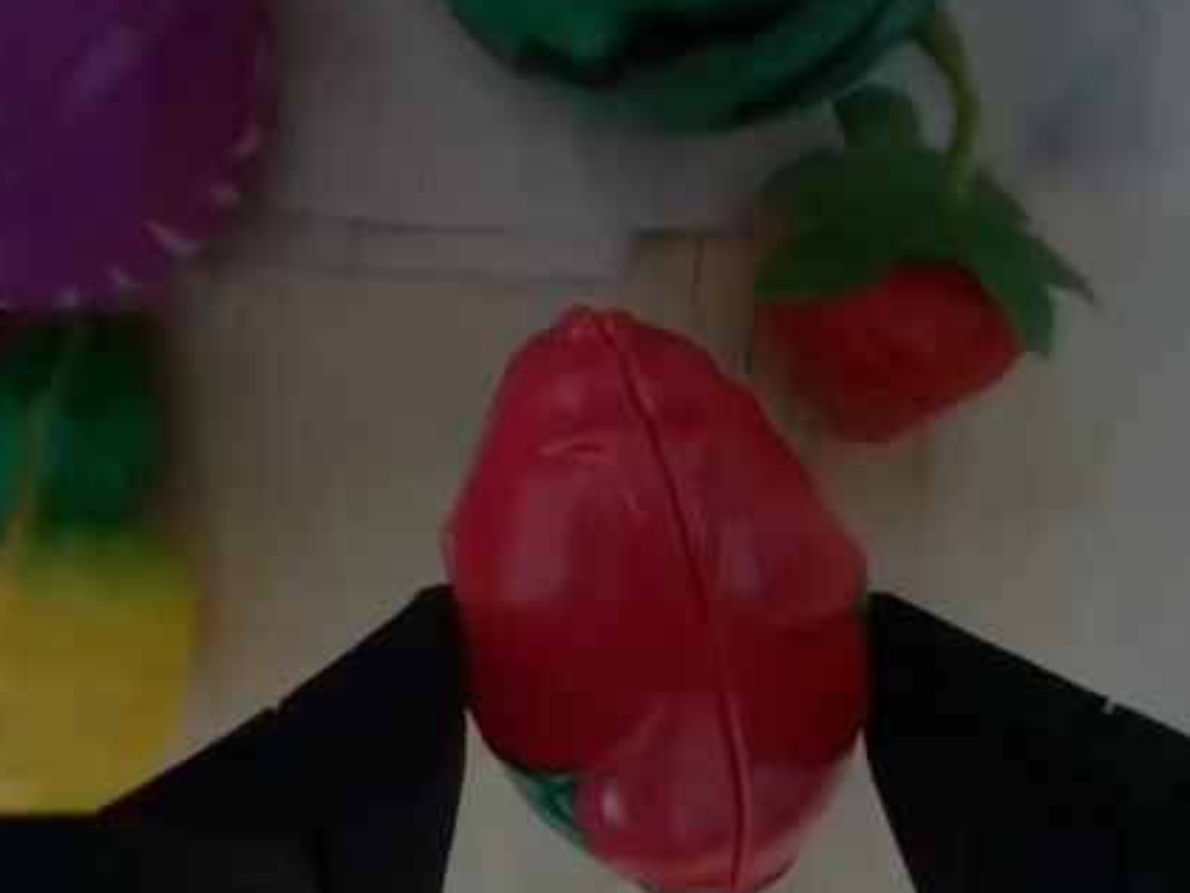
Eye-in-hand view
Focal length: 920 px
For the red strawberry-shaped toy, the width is 4.3 cm.
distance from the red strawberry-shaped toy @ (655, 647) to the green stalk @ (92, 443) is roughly 8.3 cm
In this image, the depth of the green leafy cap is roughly 10.1 cm.
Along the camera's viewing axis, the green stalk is 12.1 cm out.
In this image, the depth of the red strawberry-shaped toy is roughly 8.7 cm.
